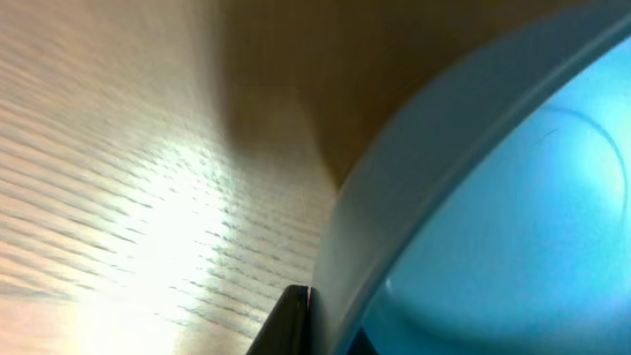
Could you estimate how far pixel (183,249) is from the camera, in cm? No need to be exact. 16 cm
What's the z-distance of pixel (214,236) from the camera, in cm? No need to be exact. 16 cm
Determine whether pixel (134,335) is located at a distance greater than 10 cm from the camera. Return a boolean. true
